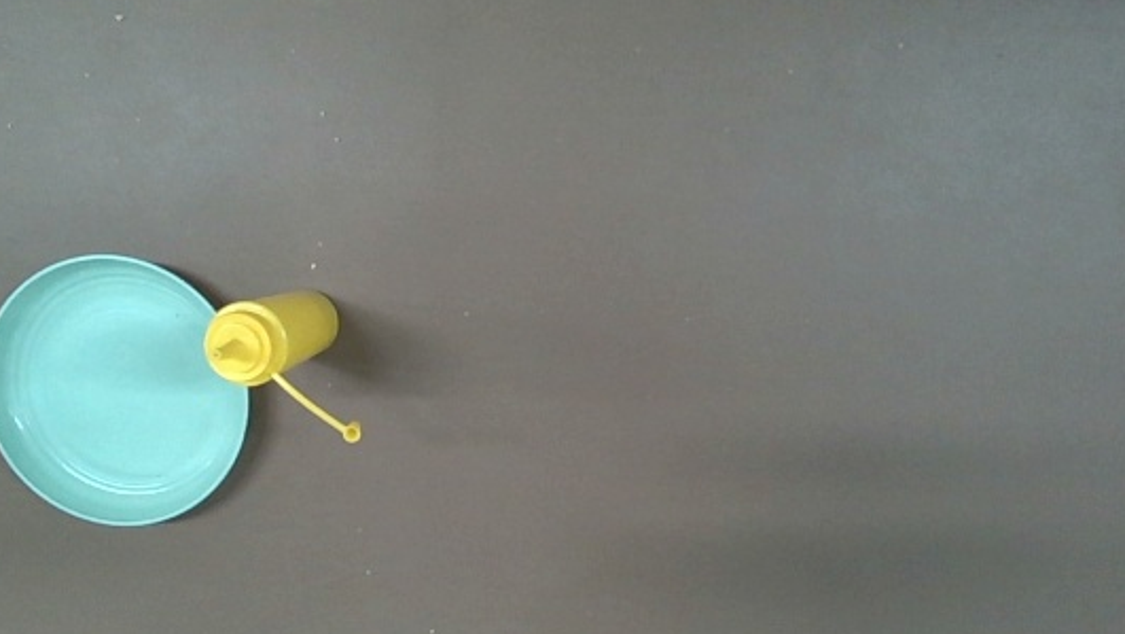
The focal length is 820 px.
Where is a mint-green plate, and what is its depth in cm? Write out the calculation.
Location: (109, 410)
Opposite edges: (58, 263), (163, 520)
Size in pixels = √((163 - 58)² + (520 - 263)²) = 278 px
Real size ≈ 19.9 cm
Depth = focal length × real size / size in pixels = 820 × 19.9 / 278 = 58.7 cm
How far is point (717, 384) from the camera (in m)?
0.589
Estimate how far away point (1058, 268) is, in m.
0.562
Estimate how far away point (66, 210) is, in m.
0.595
